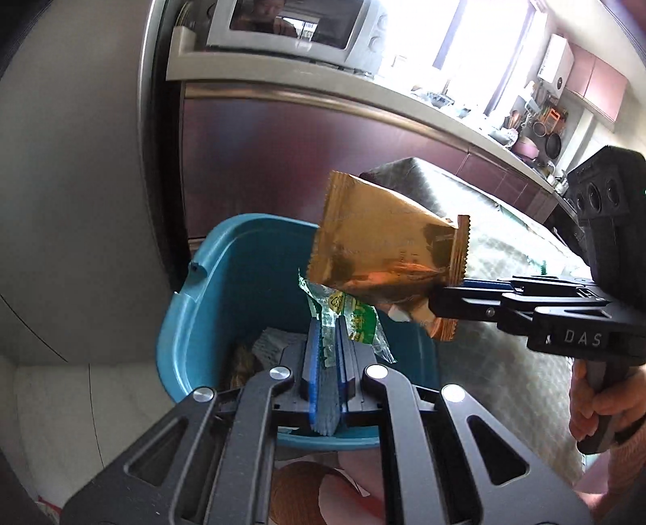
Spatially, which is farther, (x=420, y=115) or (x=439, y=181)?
(x=420, y=115)

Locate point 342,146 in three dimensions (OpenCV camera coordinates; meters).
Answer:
(0.033, -0.226, 0.459)

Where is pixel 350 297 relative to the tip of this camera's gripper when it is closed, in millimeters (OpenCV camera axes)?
(14, -14, 12)

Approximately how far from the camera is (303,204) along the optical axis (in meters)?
0.539

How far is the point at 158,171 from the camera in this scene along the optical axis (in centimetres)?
33.9

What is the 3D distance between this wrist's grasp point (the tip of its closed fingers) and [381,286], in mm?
39

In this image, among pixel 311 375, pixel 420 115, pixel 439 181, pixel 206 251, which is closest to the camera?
pixel 311 375

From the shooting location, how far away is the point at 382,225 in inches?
5.45

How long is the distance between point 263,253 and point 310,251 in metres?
0.049

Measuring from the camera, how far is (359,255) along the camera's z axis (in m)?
0.140

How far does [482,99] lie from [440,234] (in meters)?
1.951

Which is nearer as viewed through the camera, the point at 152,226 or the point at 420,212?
the point at 420,212

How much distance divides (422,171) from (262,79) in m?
0.278

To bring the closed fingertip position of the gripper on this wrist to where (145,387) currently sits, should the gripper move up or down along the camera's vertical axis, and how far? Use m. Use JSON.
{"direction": "down", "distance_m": 0.333}

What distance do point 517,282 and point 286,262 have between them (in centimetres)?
21.4

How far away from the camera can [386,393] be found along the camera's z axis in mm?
69

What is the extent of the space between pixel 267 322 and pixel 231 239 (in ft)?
0.463

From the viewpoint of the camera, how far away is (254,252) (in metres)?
0.244

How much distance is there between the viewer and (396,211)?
13.8cm

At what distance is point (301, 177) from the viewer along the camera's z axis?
1.583 feet

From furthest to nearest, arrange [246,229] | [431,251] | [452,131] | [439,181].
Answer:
1. [452,131]
2. [439,181]
3. [246,229]
4. [431,251]

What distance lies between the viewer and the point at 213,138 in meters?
0.348

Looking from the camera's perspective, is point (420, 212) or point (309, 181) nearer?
point (420, 212)

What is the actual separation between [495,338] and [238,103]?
0.435 m

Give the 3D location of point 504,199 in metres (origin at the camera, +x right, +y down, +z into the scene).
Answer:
(0.836, -0.288, 0.925)

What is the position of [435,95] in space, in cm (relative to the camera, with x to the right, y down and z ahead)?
(33.1, -50.4, 58.2)

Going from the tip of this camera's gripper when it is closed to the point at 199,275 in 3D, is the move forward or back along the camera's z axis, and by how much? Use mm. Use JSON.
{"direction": "forward", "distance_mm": 47}
